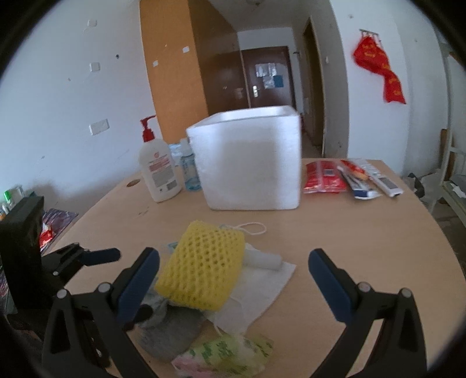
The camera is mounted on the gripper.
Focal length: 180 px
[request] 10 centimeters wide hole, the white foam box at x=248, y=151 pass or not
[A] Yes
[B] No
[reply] [B]
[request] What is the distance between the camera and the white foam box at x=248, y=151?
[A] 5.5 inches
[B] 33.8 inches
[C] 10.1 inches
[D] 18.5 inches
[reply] [C]
